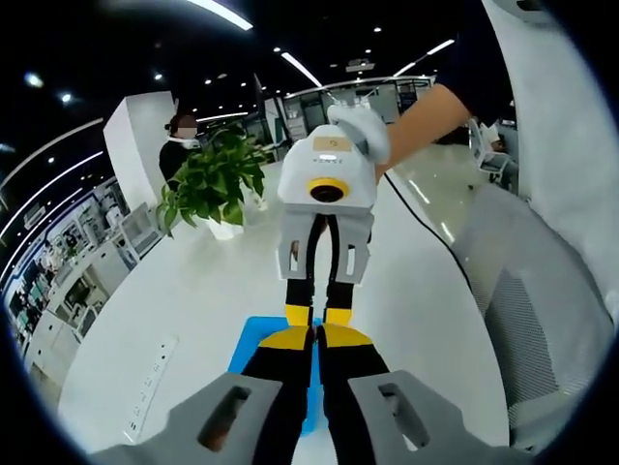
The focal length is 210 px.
Which is farther out, the spot at pixel (x=447, y=171) or the spot at pixel (x=211, y=179)?
spot at pixel (x=447, y=171)
Which is farther out, the spot at pixel (x=406, y=243) or the spot at pixel (x=186, y=210)?
spot at pixel (x=186, y=210)
Which is farther out, the spot at pixel (x=211, y=362) or the spot at pixel (x=328, y=263)?
spot at pixel (x=328, y=263)
Let me check the distance from the spot at pixel (x=186, y=210) to the spot at pixel (x=328, y=263). I need it in centimetres. Just the number.
46.0
distance from camera to the spot at pixel (x=240, y=323)? I need it in centimetres. Just the number.
34.4
